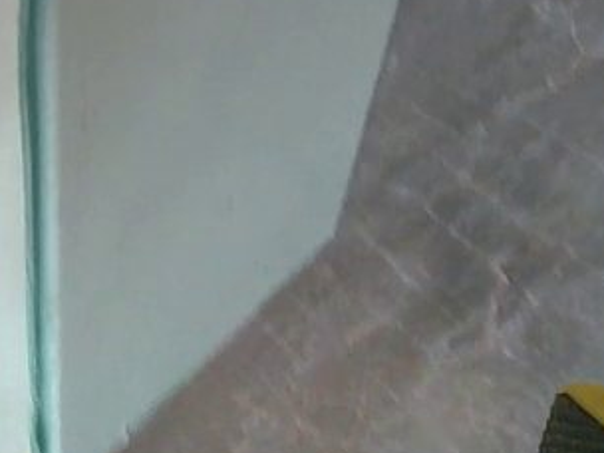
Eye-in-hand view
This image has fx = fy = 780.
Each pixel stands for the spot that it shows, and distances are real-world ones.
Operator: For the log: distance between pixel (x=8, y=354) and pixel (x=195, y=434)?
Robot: It's about 0.195 m.
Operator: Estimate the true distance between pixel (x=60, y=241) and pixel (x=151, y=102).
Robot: They're about 0.023 m apart.
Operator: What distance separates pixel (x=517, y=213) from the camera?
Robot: Looks like 0.183 m.
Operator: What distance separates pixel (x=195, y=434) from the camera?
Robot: Roughly 0.306 m from the viewpoint.
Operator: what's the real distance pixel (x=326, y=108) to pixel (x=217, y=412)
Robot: Close to 0.161 m.
